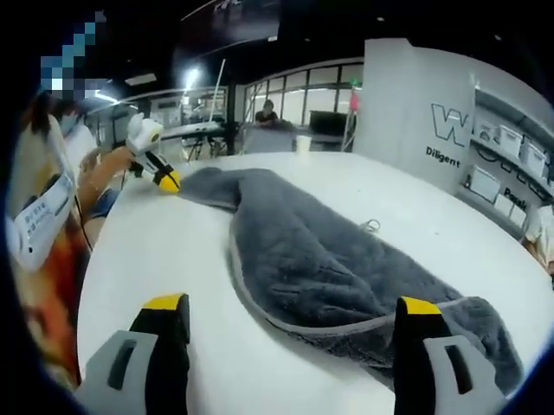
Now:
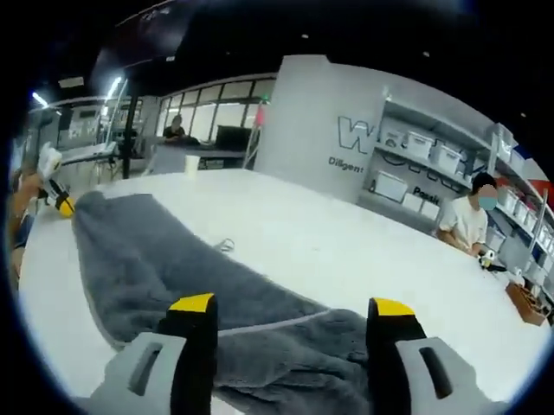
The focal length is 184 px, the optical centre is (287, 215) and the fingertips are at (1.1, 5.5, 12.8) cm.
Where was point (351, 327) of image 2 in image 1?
[486, 313]
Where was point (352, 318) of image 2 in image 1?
[485, 305]
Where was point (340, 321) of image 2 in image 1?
[477, 307]
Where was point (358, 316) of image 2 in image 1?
[488, 303]
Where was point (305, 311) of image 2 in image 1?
[450, 296]
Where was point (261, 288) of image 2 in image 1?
[416, 272]
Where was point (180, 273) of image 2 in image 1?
[339, 249]
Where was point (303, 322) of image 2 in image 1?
[452, 305]
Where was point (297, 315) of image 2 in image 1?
[445, 299]
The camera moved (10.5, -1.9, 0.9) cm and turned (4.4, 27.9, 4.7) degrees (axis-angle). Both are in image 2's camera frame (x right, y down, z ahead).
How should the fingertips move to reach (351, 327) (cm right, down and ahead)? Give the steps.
In image 1: (486, 313)
Lens distortion: too large to triangulate
Estimated depth ≈ 18.3 cm
Right of the camera ≈ 7.9 cm
Down from the camera ≈ 13.6 cm
From the fingertips = (right, down, depth) - fingertips = (7.9, 13.6, 18.3) - (1.1, 5.5, 12.8) = (6.8, 8.1, 5.5) cm
Between the fingers? no
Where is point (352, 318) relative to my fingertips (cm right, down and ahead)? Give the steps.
In image 1: (485, 305)
Lens distortion: too large to triangulate
Estimated depth ≈ 19.4 cm
Right of the camera ≈ 8.3 cm
Down from the camera ≈ 13.0 cm
From the fingertips = (right, down, depth) - fingertips = (8.3, 13.0, 19.4) - (1.1, 5.5, 12.8) = (7.2, 7.5, 6.6) cm
Between the fingers? no
